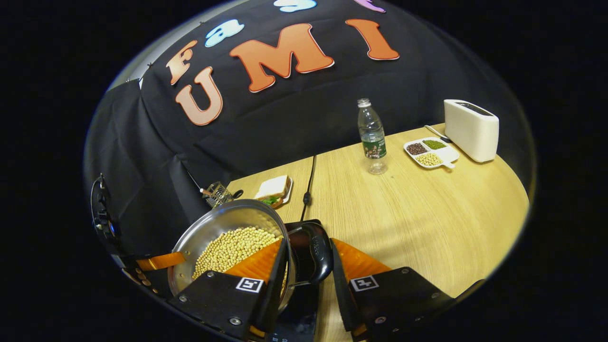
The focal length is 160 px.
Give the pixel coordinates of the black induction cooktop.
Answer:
(304, 299)

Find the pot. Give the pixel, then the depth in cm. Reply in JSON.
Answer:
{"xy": [213, 225], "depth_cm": 23.0}

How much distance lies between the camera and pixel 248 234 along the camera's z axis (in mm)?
208

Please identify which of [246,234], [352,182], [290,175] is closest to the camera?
[246,234]

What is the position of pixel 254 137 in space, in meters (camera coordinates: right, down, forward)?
(-0.232, -0.191, 0.657)

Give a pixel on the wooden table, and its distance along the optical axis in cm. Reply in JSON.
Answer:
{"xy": [427, 213], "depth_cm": 22.7}

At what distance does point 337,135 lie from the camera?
63.5 centimetres

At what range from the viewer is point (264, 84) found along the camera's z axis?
0.493 metres

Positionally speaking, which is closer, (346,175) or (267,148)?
(346,175)

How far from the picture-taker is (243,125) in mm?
616

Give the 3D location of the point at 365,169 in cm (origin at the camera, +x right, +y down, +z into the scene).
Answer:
(18.3, -1.8, 43.5)

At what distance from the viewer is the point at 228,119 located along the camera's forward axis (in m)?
0.594

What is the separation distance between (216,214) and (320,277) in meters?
0.223

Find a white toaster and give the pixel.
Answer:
(470, 129)

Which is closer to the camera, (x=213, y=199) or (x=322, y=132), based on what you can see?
(x=213, y=199)

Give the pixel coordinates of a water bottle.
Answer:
(373,138)

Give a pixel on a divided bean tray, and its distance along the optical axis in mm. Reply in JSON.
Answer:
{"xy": [430, 153], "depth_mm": 333}

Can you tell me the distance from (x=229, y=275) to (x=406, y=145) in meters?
0.552

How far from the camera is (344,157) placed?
0.532m

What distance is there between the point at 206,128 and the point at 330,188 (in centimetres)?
67.4

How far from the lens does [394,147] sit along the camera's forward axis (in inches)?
17.97

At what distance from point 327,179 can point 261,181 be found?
0.289m

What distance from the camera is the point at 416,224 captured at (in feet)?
0.733
